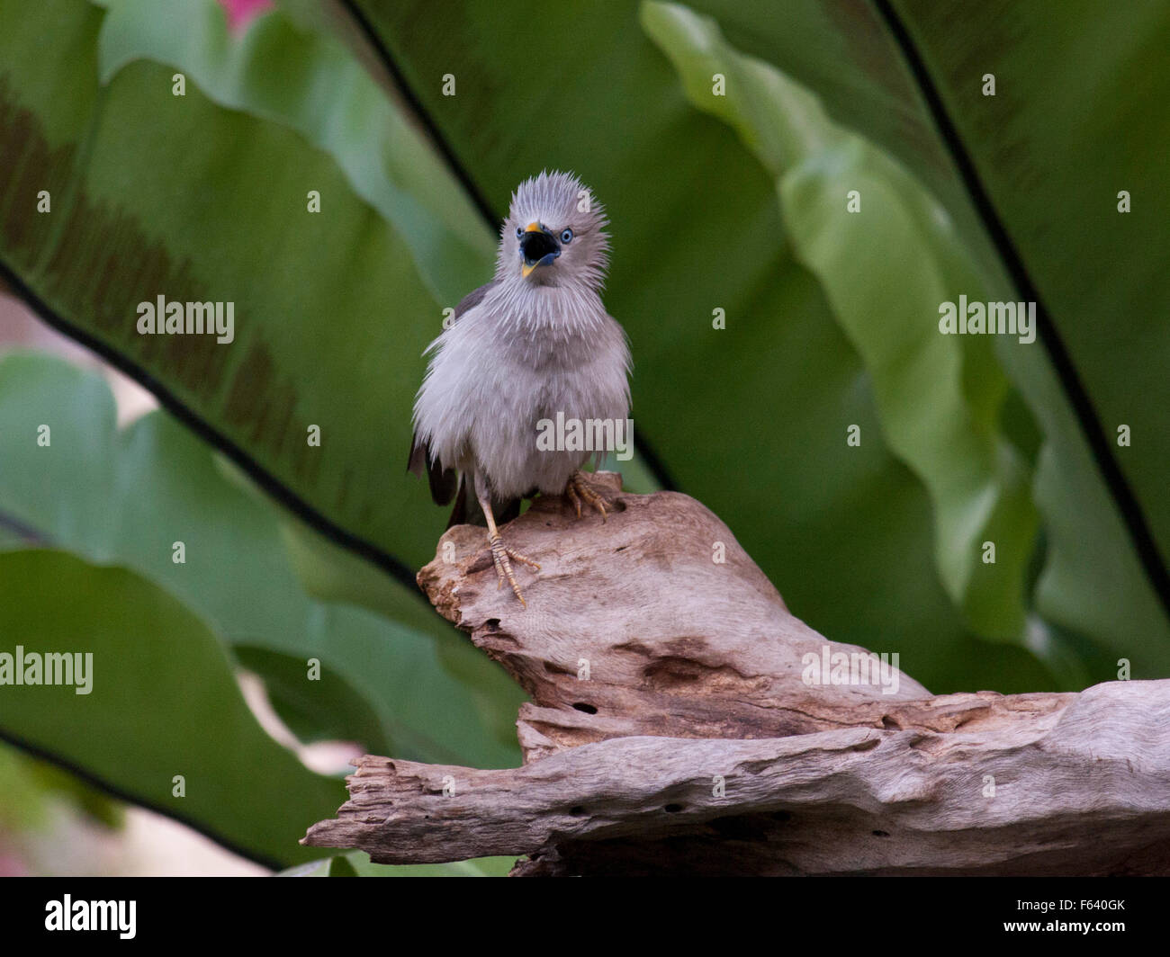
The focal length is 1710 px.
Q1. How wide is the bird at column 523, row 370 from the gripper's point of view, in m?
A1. Maybe 0.077 m.

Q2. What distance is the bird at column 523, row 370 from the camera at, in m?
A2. Maybe 0.632 m.

